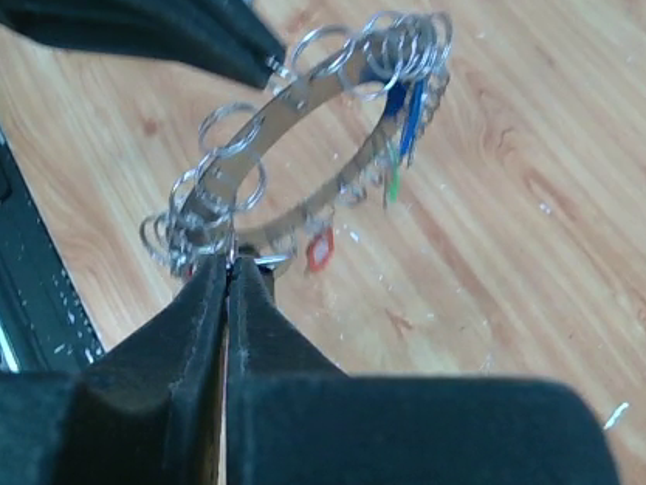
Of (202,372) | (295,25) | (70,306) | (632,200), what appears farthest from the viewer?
(295,25)

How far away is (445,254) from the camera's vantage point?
48.3cm

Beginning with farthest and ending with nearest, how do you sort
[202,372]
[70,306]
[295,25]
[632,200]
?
[295,25]
[632,200]
[70,306]
[202,372]

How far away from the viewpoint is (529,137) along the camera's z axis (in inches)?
20.24

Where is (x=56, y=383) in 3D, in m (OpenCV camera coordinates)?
(-0.015, 0.008, 0.033)

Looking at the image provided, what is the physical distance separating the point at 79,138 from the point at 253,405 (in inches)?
20.55

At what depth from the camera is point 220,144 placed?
19.89 inches

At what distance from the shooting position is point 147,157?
0.498 m

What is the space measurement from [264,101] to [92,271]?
204 mm

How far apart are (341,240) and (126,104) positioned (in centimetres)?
22.5

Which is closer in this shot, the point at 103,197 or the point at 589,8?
the point at 103,197

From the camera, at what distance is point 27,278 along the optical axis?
1.524 ft

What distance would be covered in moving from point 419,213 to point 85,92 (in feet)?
1.016

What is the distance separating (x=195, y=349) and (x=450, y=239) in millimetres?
416

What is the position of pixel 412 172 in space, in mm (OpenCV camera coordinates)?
(73, -58, 502)

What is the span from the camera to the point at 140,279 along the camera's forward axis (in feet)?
1.537

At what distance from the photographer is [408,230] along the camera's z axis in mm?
488

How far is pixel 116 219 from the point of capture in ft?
1.581

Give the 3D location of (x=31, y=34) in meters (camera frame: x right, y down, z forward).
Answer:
(-0.089, -0.063, 0.171)

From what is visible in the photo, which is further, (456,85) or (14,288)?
(456,85)

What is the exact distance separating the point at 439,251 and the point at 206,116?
0.733 feet

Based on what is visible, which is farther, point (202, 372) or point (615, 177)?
point (615, 177)

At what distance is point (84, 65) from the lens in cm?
52.2
